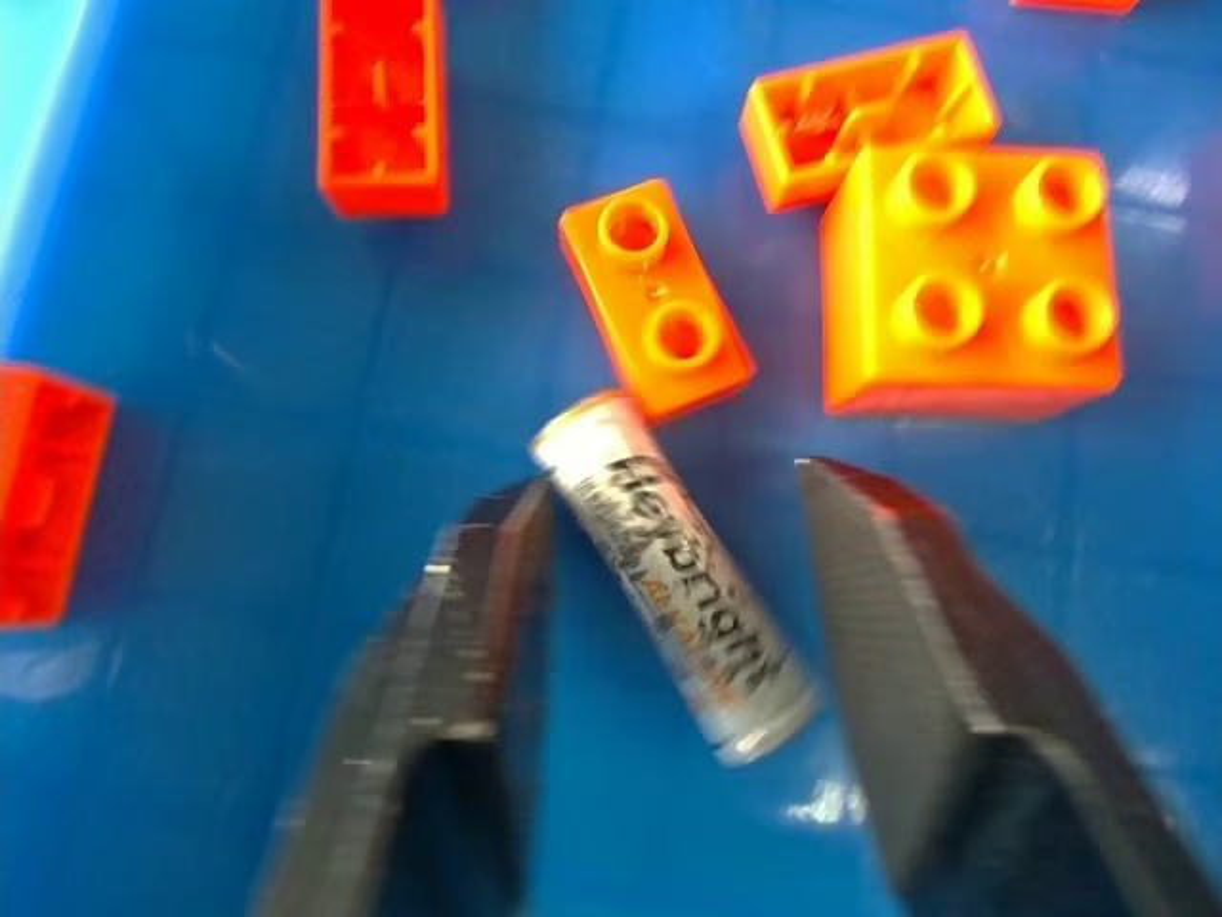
what length is the single battery @ <671, 572>
(Unit: metres) Format: JSON
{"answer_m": 0.048}
How wide is the single battery @ <671, 572> where the fingers would close on it? (Unit: metres) Format: JSON
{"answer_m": 0.013}
Distance of the single battery @ <671, 572> from the lens? (Unit: metres) Format: JSON
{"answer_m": 0.092}
